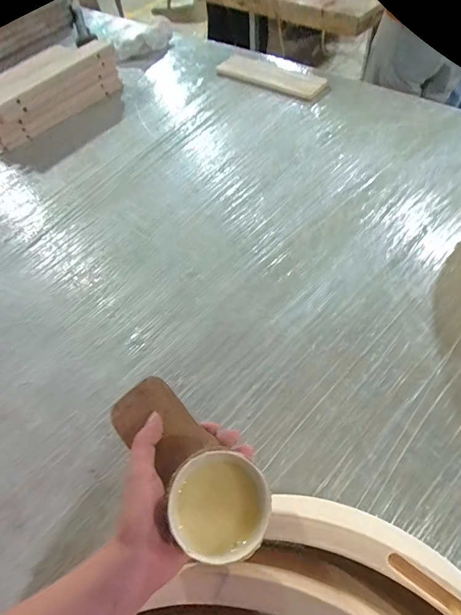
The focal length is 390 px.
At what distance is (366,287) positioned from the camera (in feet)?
1.95

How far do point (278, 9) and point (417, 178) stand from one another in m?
0.96

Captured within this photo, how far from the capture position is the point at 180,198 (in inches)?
29.45

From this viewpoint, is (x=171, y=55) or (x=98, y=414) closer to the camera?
(x=98, y=414)

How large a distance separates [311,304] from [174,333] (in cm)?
21.1

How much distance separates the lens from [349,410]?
493 mm

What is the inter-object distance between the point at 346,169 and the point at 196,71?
1.945ft

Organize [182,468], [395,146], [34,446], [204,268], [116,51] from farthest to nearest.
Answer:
[116,51], [395,146], [204,268], [34,446], [182,468]

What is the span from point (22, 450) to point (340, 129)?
2.722 ft

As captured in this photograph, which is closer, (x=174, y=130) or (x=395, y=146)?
(x=395, y=146)

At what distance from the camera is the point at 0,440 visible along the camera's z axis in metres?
0.50

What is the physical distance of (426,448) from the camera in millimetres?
457

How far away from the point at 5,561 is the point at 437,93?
148.8 centimetres

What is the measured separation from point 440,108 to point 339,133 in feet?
0.79

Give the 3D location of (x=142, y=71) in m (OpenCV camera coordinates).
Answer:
(-0.246, -0.656, 1.071)

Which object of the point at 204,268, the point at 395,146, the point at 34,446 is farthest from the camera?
the point at 395,146

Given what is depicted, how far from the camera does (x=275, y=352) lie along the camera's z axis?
54.8 cm

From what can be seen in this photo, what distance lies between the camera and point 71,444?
490 millimetres

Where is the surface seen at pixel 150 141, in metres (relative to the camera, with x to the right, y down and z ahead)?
(-0.177, -0.368, 0.852)

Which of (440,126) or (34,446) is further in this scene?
(440,126)

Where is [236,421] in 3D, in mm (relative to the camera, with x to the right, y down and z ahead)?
(8, 146, 494)

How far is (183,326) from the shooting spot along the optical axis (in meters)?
0.58

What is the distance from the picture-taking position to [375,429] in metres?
0.48
